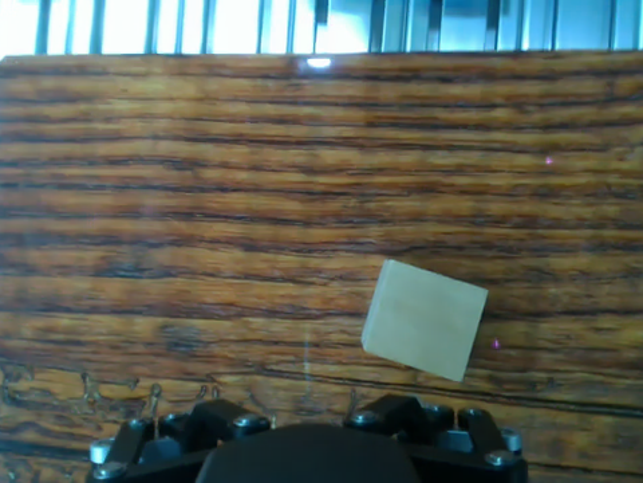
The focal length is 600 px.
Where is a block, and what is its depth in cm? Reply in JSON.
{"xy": [425, 313], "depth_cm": 36.4}
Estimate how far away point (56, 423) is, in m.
0.435
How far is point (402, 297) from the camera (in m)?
0.365
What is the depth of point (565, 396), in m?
0.418
